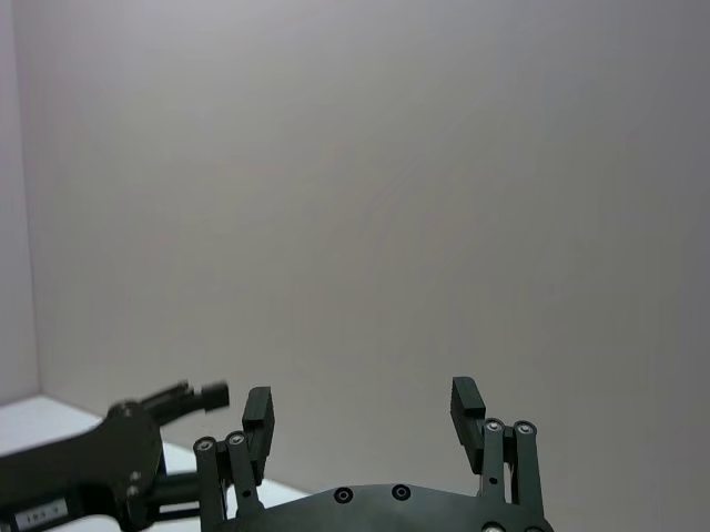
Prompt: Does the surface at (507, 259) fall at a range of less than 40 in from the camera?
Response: yes

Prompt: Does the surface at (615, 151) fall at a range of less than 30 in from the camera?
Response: yes

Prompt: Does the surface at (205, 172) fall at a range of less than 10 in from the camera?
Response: no

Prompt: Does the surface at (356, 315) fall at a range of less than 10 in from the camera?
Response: no

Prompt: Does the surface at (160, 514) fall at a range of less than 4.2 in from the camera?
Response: no

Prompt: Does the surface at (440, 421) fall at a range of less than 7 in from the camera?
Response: no

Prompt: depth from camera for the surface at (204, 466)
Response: 5.0 in

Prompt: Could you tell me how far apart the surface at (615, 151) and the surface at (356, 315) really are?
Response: 10.4 in

